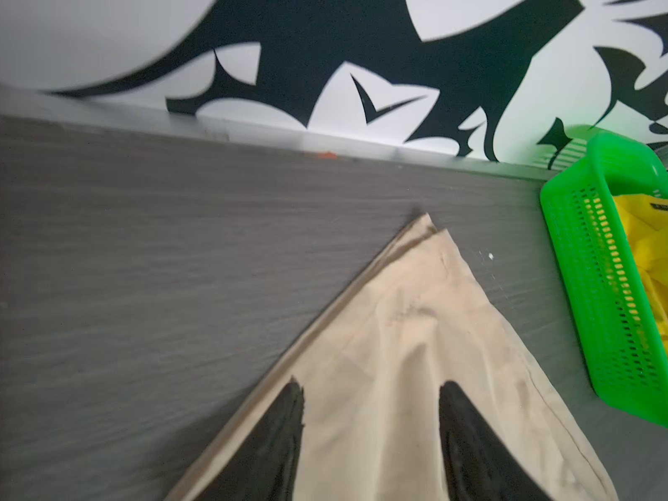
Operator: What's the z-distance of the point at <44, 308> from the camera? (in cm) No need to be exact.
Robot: 19 centimetres
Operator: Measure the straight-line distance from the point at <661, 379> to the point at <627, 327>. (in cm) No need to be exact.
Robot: 6 centimetres
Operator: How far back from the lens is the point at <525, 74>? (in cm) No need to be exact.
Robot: 26 centimetres
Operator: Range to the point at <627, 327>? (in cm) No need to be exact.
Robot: 30 centimetres
